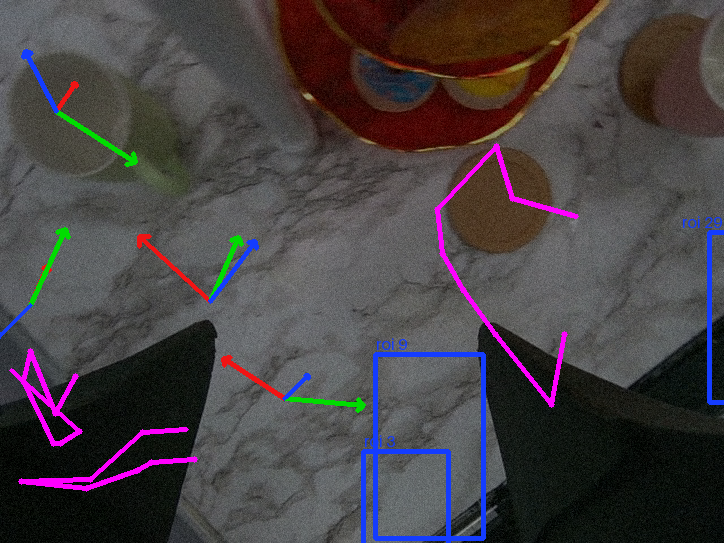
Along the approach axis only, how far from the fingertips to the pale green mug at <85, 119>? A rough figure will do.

about 23 cm

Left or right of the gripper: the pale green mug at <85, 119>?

left

